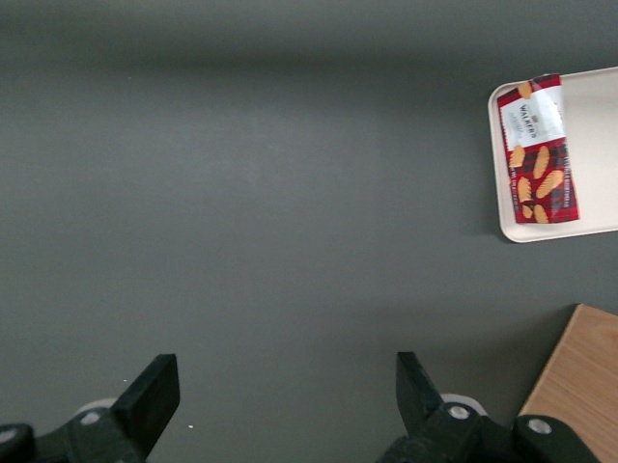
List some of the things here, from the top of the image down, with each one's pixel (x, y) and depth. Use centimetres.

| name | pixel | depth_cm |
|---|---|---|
| white tray | [590, 98] | 61.4 |
| red shortbread cookie packet | [542, 186] | 55.7 |
| brown wooden board | [577, 386] | 56.9 |

